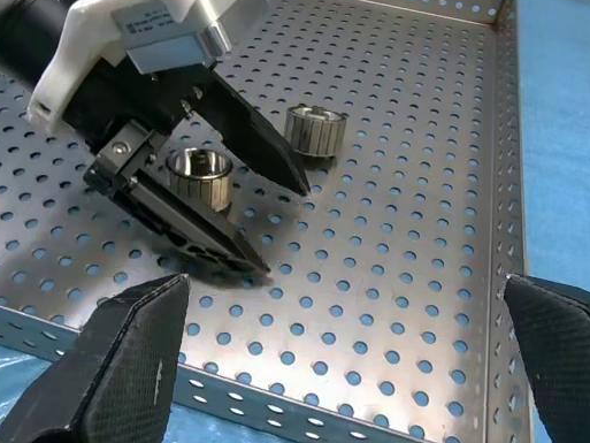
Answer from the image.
<question>If I'm looking through this camera, how far away is the spot at pixel [155, 319] (mm)? Digits only.</question>
<answer>80</answer>
<question>If I'm looking through this camera, how far away is the spot at pixel [396, 274] (mm)? Digits only.</question>
<answer>223</answer>
<question>If I'm looking through this camera, how far away is the spot at pixel [550, 117] (mm)? Digits only.</question>
<answer>324</answer>
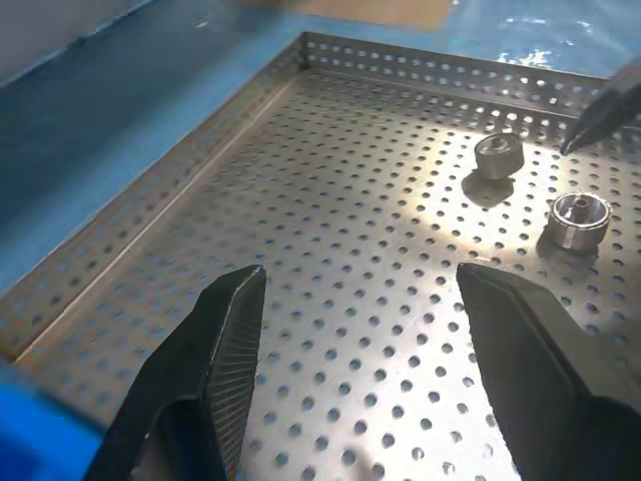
<question>If I'm looking through this camera, how far away is the spot at pixel [386, 388] (mm)? Digits only.</question>
<answer>213</answer>
<question>If I'm looking through this camera, how far away is the spot at pixel [349, 250] (mm)? Digits only.</question>
<answer>274</answer>
<question>If I'm looking through this camera, how far away is the spot at pixel [103, 279] (mm)? Digits only.</question>
<answer>273</answer>
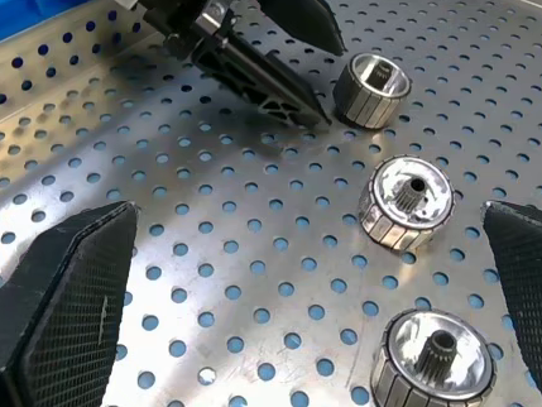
<question>If I'm looking through this camera, how far away is the spot at pixel [214, 44] (mm)? Digits only.</question>
<answer>212</answer>
<question>If I'm looking through this camera, how far away is the spot at pixel [450, 206] (mm)? Digits only.</question>
<answer>207</answer>
<question>If I'm looking through this camera, how far away is the spot at pixel [105, 295] (mm)? Digits only.</question>
<answer>82</answer>
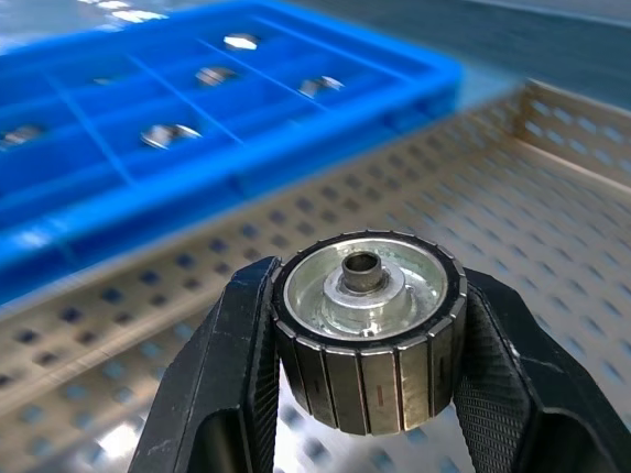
<question>If I'm looking through this camera, how far away is the spot at pixel [271, 427] (mm)? Digits only.</question>
<answer>69</answer>
<question>If I'm looking through this camera, how far away is the spot at pixel [620, 198] (mm)? Digits only.</question>
<answer>237</answer>
<question>If I'm looking through this camera, how far away is the spot at pixel [222, 365] (mm)? Digits only.</question>
<answer>62</answer>
